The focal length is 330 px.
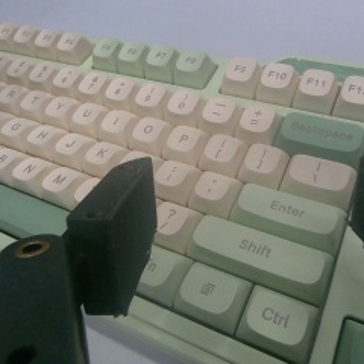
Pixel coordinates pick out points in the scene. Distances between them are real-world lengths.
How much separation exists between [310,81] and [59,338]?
138 mm

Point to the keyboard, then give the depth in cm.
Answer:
(267, 205), 12.0 cm

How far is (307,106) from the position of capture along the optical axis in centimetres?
14.5

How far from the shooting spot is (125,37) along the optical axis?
0.282 metres

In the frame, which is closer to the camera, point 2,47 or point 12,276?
point 12,276

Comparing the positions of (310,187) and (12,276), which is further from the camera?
(310,187)

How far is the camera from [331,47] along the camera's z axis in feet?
0.715

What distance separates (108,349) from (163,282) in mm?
42

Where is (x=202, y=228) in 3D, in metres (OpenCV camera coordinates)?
(0.008, 0.017, 0.121)

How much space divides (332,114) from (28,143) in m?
0.147

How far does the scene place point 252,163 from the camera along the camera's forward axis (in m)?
0.132

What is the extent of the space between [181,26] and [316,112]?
17.5 centimetres

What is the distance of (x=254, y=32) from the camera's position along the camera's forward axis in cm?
24.8

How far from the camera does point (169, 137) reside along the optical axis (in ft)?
0.497

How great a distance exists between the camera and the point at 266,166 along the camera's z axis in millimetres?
130

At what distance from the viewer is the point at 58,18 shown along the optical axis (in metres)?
0.328

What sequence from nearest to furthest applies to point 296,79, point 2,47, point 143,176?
point 143,176
point 296,79
point 2,47

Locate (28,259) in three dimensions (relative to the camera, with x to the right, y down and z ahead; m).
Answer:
(-0.029, 0.015, 0.069)
